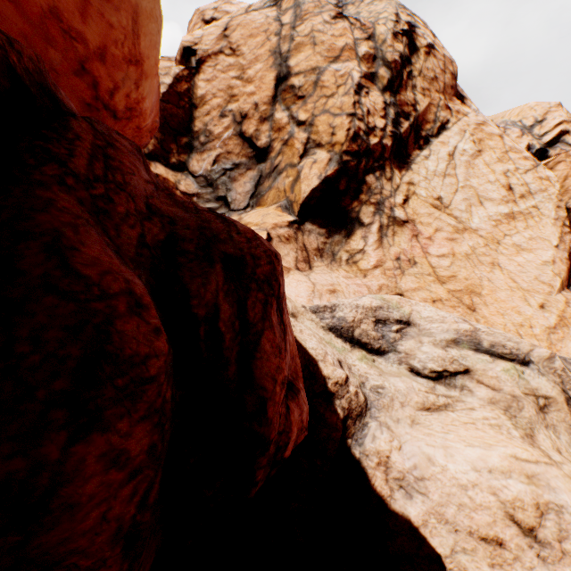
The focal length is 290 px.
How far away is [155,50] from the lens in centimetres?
623

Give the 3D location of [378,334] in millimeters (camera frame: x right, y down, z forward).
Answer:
(2343, 1222, 7176)

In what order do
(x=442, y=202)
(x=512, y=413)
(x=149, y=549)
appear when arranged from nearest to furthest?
(x=149, y=549), (x=512, y=413), (x=442, y=202)

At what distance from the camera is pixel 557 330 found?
1137 centimetres

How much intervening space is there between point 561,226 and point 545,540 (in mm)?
17530

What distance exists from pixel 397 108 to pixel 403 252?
343 inches

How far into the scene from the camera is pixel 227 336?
2445mm

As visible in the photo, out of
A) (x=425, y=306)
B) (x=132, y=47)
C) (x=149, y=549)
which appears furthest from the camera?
(x=425, y=306)

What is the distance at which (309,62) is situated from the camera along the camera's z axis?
1535 cm

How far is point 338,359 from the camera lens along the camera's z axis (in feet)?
21.0

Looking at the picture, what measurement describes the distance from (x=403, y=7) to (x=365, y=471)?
25.3 m

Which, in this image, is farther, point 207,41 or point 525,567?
point 207,41

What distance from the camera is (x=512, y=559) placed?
4.01 metres

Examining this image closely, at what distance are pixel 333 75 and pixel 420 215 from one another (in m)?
8.64

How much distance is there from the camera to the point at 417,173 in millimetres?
15742

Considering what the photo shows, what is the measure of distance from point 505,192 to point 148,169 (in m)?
19.2

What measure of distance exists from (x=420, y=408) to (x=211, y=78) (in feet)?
64.9

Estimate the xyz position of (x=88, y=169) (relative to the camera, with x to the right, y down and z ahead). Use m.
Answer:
(-1.50, -0.89, 2.17)

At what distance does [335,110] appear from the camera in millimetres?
14383

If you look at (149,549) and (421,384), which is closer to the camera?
(149,549)

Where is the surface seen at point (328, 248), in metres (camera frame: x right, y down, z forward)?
(2.07, -1.77, 13.63)

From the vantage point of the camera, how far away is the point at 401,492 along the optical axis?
16.5ft

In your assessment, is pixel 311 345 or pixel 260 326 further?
pixel 311 345
